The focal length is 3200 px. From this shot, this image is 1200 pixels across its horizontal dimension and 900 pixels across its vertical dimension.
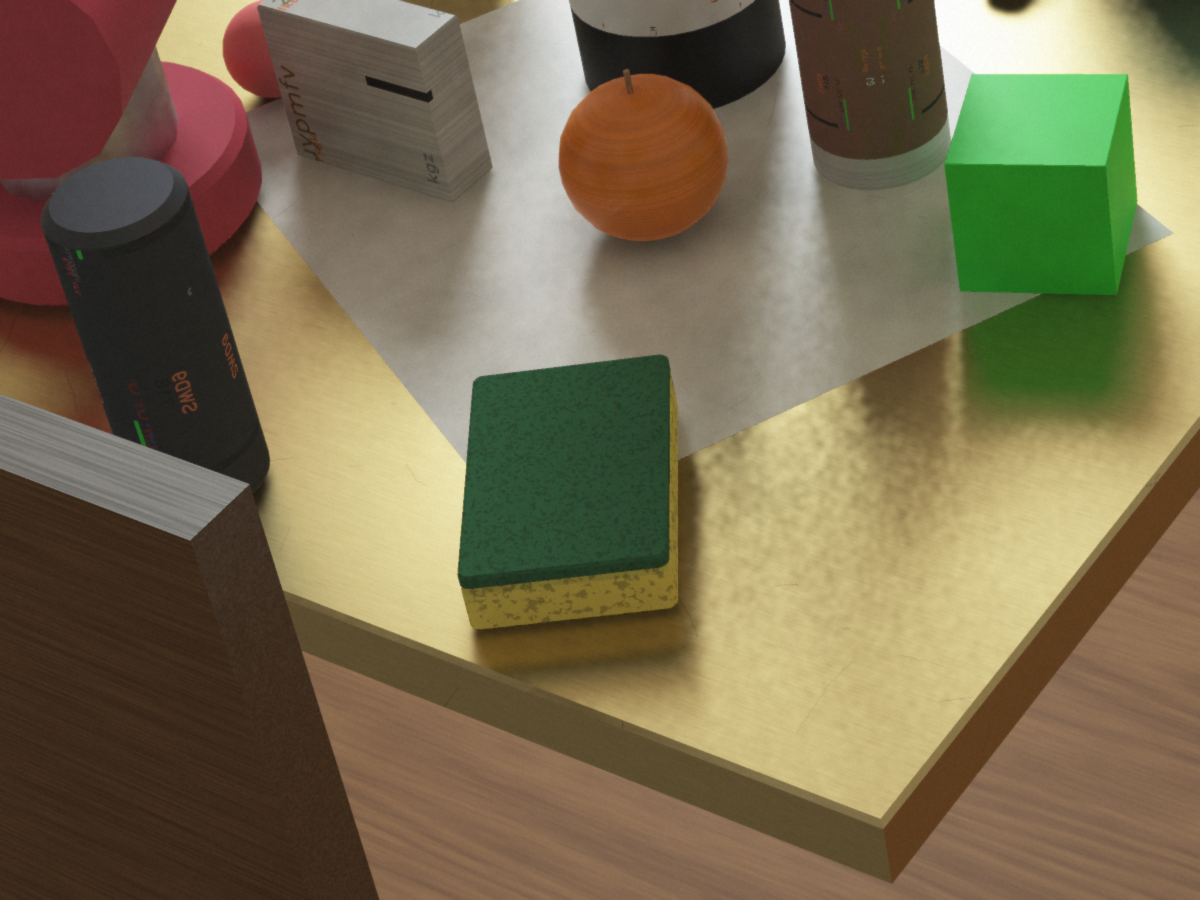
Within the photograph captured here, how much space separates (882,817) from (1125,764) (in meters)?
1.13

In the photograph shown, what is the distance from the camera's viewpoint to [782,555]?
44.23 inches

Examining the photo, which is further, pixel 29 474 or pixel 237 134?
pixel 237 134

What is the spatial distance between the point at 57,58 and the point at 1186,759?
43.74 inches

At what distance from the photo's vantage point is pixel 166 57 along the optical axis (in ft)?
4.77

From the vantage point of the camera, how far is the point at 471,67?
140.3cm

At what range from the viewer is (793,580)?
3.650 feet

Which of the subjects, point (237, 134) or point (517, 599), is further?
point (237, 134)

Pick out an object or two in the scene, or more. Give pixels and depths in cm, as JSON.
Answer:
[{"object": "sponge", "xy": [571, 493], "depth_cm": 112.7}, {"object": "cube", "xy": [1042, 183], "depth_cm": 117.8}]

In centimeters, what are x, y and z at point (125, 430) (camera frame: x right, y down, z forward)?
(-17.3, -0.7, 116.7)

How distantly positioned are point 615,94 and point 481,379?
140 millimetres

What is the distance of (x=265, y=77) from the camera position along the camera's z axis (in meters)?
1.39

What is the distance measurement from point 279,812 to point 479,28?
742 mm

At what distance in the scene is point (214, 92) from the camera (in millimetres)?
1356

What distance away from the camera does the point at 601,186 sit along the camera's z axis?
1.25 m

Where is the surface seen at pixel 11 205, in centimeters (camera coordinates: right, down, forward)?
(-24.2, -10.0, 131.5)

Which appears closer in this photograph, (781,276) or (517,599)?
(517,599)

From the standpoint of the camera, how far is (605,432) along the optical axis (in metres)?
1.15
